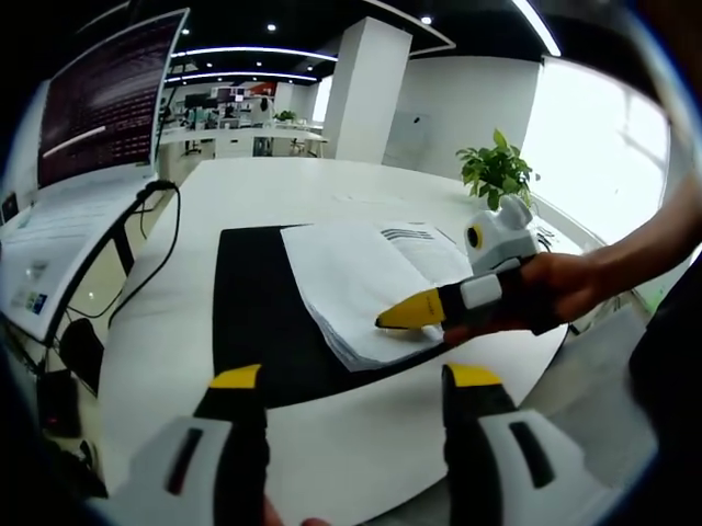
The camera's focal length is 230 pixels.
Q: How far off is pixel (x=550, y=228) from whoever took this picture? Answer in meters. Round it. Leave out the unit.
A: 1.24
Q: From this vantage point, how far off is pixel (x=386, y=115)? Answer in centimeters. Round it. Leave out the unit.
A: 264
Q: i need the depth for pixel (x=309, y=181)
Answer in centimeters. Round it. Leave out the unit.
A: 70
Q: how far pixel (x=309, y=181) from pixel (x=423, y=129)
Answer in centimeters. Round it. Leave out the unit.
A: 298
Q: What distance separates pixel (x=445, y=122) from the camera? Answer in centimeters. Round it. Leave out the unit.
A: 257
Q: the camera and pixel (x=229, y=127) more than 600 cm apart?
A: Nope
